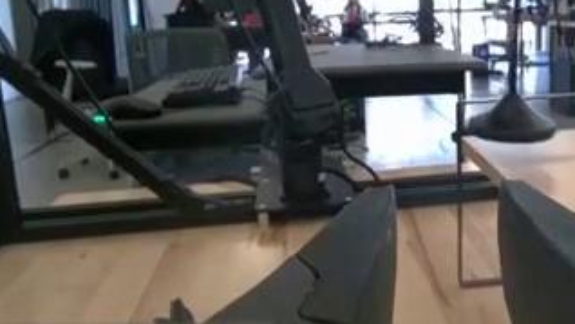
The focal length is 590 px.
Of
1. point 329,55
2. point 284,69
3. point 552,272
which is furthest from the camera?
point 329,55

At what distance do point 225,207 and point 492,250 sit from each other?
0.340 meters

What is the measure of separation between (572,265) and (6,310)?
0.628m

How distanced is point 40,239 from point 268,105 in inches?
12.34

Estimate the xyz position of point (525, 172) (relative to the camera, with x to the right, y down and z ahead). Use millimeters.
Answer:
(177, 9, 417)

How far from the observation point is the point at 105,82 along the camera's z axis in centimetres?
372.0

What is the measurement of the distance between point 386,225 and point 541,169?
0.383m

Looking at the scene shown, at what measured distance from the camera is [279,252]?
67.9cm

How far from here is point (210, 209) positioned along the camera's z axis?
782 mm

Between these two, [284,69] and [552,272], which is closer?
[552,272]

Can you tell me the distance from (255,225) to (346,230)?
2.256 feet

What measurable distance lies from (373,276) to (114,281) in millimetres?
613

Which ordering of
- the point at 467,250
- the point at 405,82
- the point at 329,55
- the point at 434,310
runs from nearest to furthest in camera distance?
the point at 434,310 → the point at 467,250 → the point at 405,82 → the point at 329,55

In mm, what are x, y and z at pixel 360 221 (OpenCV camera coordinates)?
(11, 9, 86)

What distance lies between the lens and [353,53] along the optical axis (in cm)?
133.0

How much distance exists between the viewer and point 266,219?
0.758 m

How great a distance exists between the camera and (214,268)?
0.655 meters

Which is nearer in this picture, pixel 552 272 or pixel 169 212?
pixel 552 272

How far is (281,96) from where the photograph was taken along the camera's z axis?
0.738 meters

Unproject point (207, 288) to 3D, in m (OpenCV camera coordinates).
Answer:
(-0.074, 0.122, 0.611)

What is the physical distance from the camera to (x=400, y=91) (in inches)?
43.20

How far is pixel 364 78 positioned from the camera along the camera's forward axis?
108.2cm

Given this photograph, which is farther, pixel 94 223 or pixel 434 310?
pixel 94 223
